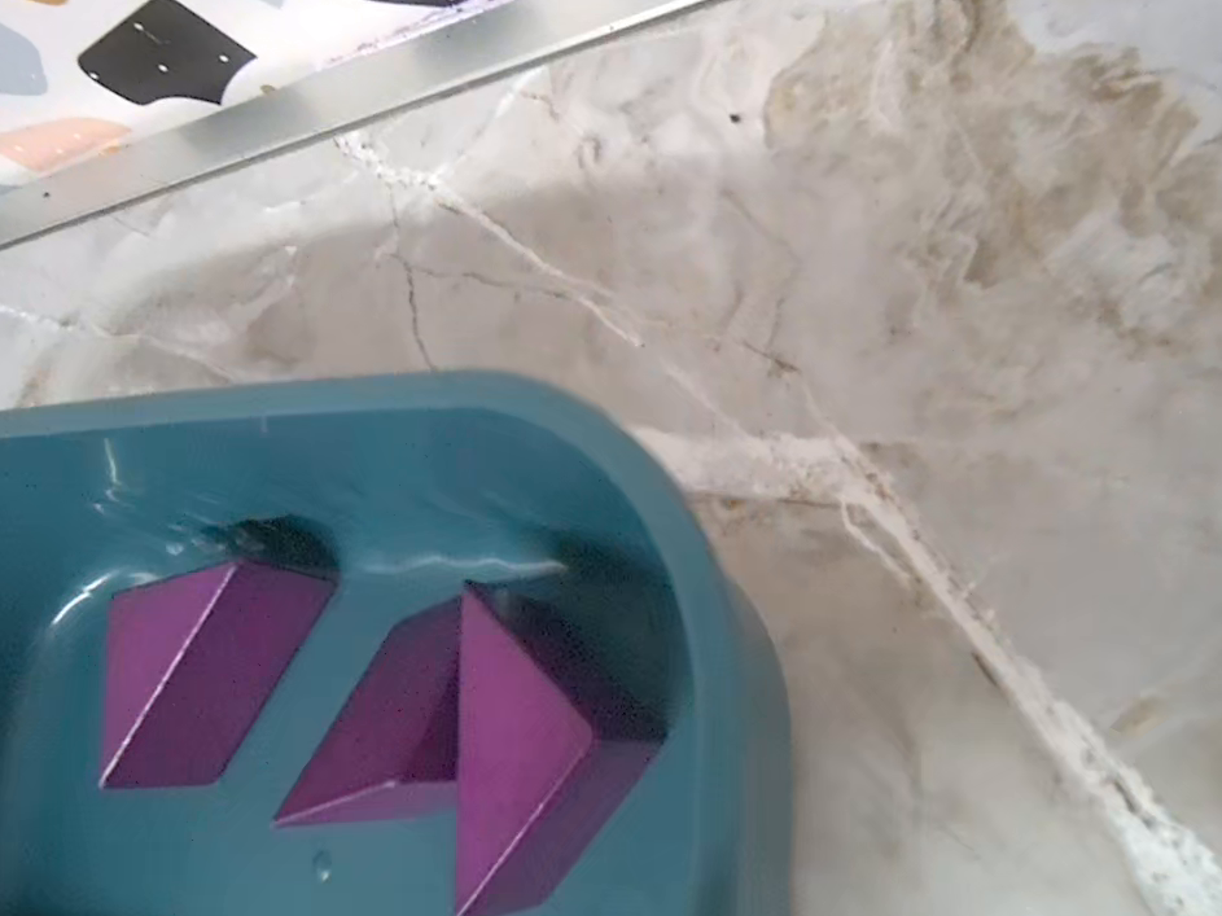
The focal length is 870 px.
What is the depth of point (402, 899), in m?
0.190
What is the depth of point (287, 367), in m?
0.242
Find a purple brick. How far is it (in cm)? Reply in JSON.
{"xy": [202, 635], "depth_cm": 19.6}
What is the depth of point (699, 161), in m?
0.204
